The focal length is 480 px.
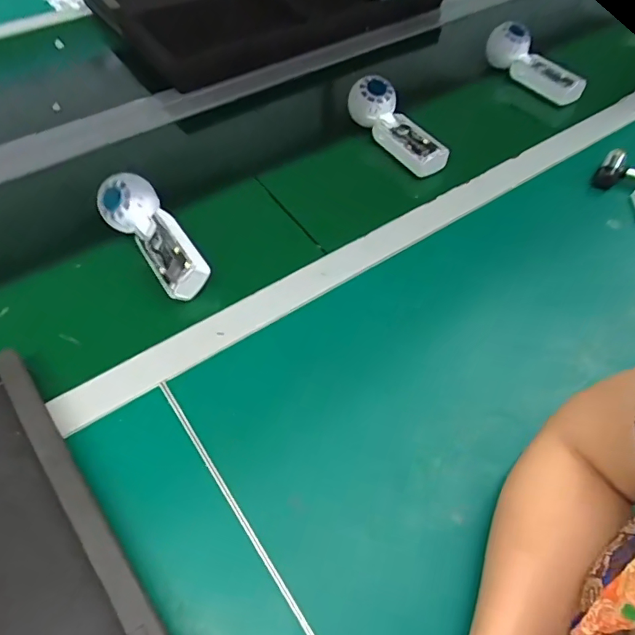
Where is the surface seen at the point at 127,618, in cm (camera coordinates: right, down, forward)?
(-12.2, 19.4, 31.0)

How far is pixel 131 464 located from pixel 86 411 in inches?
2.64

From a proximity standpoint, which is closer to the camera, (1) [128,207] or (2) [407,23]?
(1) [128,207]

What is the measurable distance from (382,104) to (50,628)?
65.2 centimetres

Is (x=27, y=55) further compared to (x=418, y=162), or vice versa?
(x=27, y=55)

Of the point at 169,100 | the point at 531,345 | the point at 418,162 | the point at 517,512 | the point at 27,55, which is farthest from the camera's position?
the point at 27,55

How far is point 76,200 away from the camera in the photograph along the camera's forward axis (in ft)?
2.435

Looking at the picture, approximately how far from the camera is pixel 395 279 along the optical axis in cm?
51.2

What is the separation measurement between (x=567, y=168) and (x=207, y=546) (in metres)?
0.617

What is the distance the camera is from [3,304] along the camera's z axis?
19.59 inches

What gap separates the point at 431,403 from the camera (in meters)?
0.440

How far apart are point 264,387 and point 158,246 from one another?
197mm

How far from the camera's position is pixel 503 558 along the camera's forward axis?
317mm

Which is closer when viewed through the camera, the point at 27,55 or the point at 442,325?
the point at 442,325

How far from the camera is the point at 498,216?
57.9 centimetres

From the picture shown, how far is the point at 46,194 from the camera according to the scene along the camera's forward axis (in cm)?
71.6

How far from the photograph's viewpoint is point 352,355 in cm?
47.6

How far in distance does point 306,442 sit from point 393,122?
0.459 metres

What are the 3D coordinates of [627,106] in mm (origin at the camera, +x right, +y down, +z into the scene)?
(463, -315, 720)

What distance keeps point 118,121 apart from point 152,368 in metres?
0.541

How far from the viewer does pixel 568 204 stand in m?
0.596

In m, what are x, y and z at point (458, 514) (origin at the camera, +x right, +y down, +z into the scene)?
(0.108, 0.152, 0.371)

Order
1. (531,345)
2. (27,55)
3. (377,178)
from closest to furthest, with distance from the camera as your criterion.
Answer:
1. (531,345)
2. (377,178)
3. (27,55)
